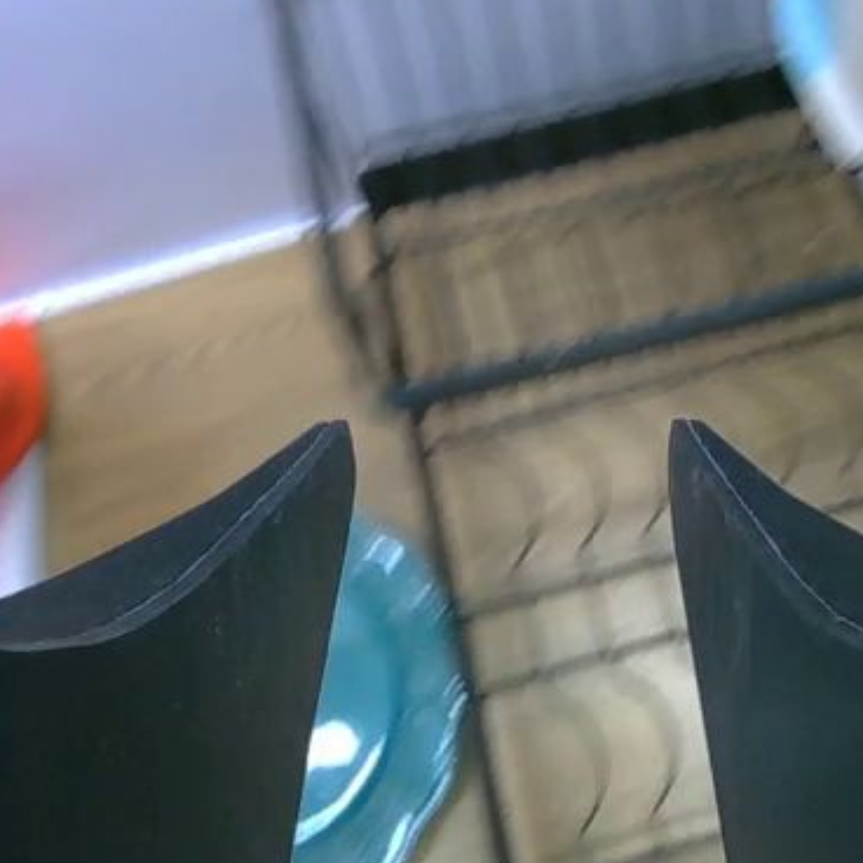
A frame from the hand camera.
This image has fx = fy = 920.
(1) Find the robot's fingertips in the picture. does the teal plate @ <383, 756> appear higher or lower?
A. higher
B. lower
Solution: B
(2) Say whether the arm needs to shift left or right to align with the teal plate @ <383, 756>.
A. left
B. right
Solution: A
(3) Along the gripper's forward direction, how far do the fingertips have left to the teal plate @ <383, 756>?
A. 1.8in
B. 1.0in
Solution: A
